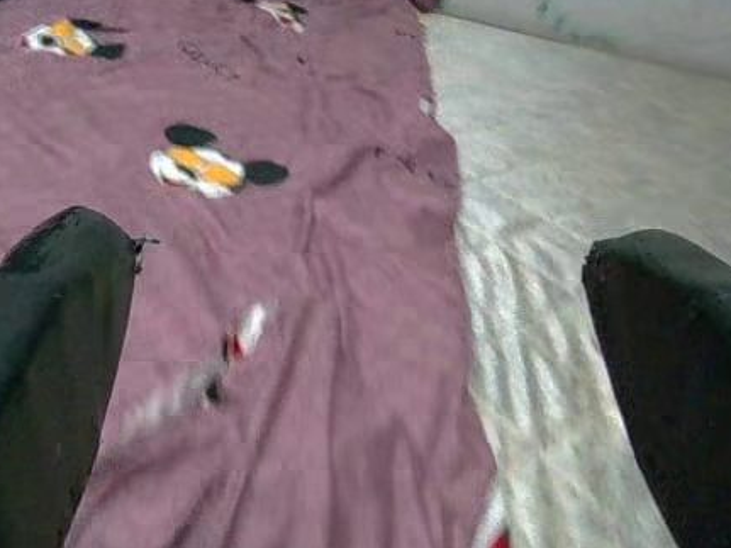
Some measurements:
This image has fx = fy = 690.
measured depth of pixel <699, 402> ... 7.9 cm
camera-to-pixel <197, 472> distance ... 32.3 cm
pixel <699, 402> distance from pixel <494, 167> ... 79.6 cm
pixel <38, 195> z-depth ... 57.6 cm
